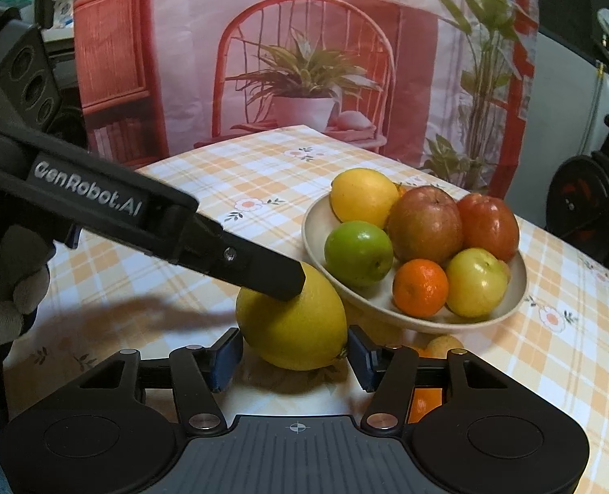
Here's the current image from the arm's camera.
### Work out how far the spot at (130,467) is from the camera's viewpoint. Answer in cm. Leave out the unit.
3.6

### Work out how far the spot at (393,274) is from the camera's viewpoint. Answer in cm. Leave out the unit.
22.7

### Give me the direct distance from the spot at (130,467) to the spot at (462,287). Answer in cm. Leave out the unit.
19.3

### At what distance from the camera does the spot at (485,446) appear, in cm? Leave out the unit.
4.2

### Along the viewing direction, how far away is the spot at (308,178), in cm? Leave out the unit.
37.9

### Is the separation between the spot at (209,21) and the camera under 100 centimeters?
Yep.

